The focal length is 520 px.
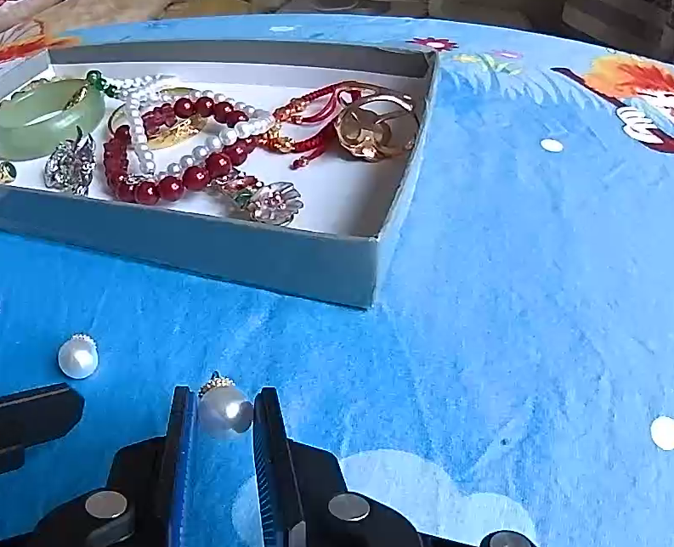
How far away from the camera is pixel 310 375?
163 mm

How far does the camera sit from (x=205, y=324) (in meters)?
0.178

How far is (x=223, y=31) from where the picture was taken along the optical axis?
1.351 ft

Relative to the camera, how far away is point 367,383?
0.528ft

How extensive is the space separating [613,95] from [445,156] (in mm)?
174

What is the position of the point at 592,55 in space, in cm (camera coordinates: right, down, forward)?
(22.6, -17.8, 38.0)

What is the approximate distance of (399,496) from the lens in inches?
5.27

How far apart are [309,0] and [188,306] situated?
97.9cm

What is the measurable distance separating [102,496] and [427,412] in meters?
0.104

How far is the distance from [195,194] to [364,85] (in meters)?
0.117

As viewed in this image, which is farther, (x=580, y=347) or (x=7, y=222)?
(x=7, y=222)

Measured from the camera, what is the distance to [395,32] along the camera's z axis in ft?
1.293

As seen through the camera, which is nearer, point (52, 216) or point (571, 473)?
point (571, 473)

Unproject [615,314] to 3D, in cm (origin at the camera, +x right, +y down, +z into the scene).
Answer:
(10.8, 1.5, 18.0)

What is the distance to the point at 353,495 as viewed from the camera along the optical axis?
0.082 m

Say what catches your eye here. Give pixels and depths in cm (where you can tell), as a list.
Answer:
- green jade bangle (46, 114)
- grey jewelry box (215, 244): 17.7 cm

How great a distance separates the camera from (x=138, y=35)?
1.404 feet

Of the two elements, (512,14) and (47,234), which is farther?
(512,14)
